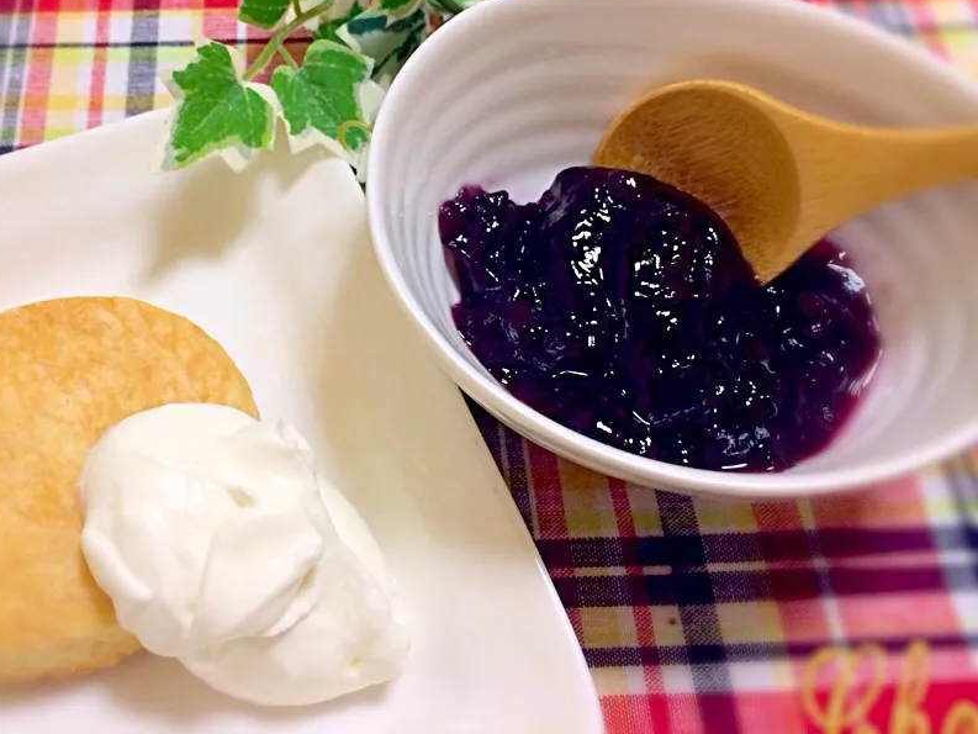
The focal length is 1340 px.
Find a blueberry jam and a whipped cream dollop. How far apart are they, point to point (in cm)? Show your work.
Blueberry jam: at (657, 322), depth ~ 23.7 cm
Whipped cream dollop: at (237, 556), depth ~ 22.1 cm
Offset in the image plane ~ 8.2 cm
Depth offset = 23.7 - 22.1 = 1.6 cm
Total distance = sqrt(offset in the image plane**2 + depth offset**2) = sqrt(8.2**2 + 1.6**2) = 8.4 cm
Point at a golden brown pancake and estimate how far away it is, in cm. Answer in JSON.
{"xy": [9, 479], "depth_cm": 23.5}
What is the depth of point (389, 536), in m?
0.25
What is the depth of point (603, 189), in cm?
24.7
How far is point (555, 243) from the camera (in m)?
0.24
